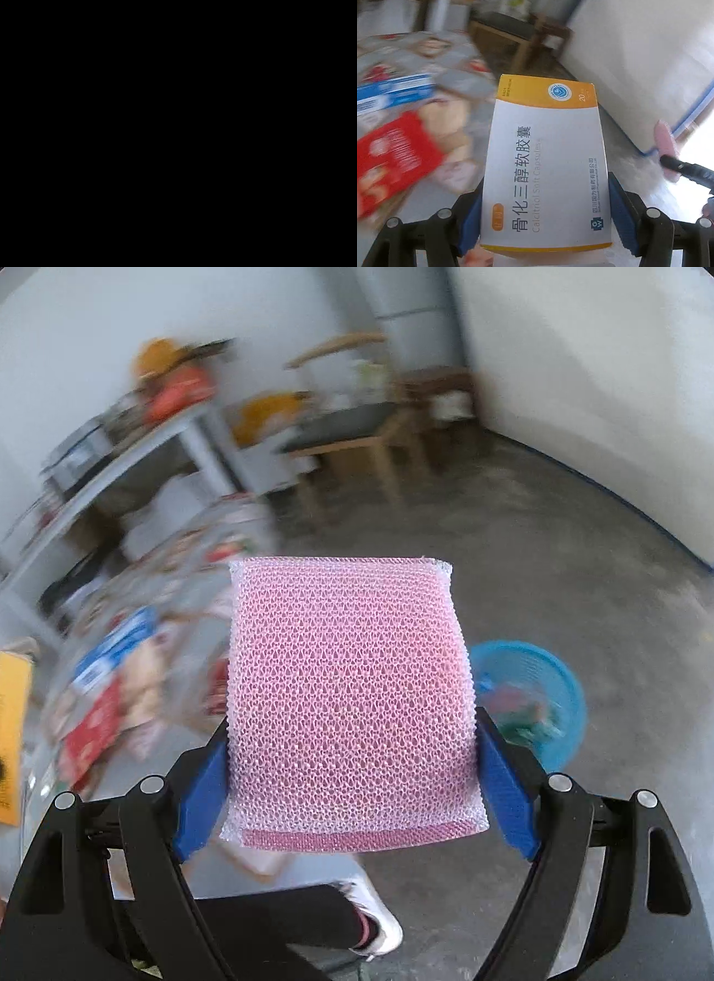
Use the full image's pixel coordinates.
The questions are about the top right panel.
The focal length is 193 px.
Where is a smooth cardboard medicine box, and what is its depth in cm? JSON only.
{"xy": [546, 166], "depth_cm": 10.2}
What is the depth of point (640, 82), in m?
1.36
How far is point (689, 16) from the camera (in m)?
0.96
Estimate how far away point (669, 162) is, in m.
0.24
